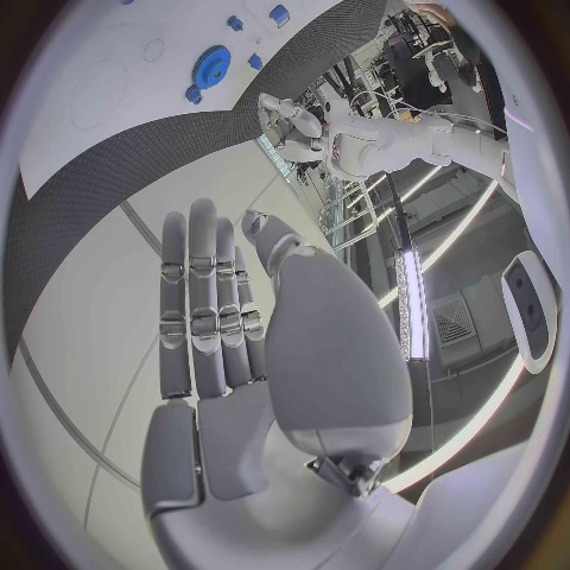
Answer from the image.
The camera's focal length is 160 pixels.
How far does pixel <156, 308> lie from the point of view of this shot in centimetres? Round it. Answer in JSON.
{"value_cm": 87}
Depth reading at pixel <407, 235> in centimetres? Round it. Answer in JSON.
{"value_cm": 57}
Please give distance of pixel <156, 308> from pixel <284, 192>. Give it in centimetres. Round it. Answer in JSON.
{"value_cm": 127}
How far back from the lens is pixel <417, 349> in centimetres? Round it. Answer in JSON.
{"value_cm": 43}
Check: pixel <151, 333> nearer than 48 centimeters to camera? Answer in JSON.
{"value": false}
